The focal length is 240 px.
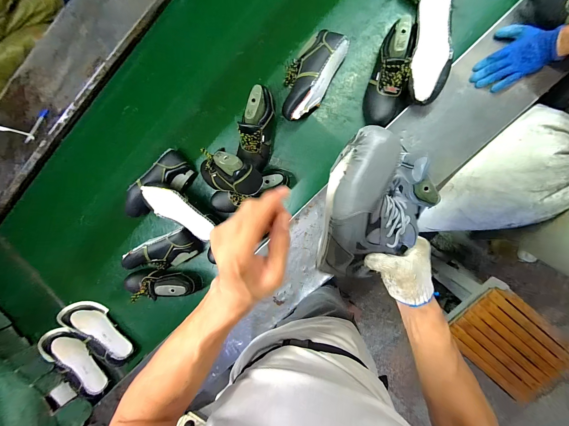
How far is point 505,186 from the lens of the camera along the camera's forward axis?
67.8cm

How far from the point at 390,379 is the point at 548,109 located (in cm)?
150.2

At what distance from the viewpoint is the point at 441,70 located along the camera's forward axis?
0.61 meters

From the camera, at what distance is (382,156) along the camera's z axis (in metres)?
0.25

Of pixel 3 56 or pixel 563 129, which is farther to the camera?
pixel 3 56

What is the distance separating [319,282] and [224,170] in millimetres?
453

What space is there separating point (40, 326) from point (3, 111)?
869 mm

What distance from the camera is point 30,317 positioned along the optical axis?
1.04m

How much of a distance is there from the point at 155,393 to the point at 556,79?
111.8 centimetres

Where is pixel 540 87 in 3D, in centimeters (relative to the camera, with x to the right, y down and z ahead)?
(68.7, -33.6, 65.4)

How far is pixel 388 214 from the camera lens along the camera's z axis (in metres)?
0.31

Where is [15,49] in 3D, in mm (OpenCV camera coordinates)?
(-1372, -833, 1243)

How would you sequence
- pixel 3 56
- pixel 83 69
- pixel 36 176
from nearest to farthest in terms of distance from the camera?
pixel 83 69 → pixel 36 176 → pixel 3 56

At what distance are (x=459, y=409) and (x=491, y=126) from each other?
69.9 cm

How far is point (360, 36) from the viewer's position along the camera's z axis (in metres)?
0.73

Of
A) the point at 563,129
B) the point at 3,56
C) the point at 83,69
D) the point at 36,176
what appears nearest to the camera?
the point at 563,129

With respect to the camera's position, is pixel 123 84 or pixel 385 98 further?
pixel 123 84

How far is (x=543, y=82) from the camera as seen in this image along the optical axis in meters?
0.65

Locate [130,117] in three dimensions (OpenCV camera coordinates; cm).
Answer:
(-55.2, -34.0, 87.1)

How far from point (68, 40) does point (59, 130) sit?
295 millimetres

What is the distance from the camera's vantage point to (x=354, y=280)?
4.684 feet

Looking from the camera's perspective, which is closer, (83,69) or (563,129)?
(563,129)

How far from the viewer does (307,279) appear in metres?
0.79
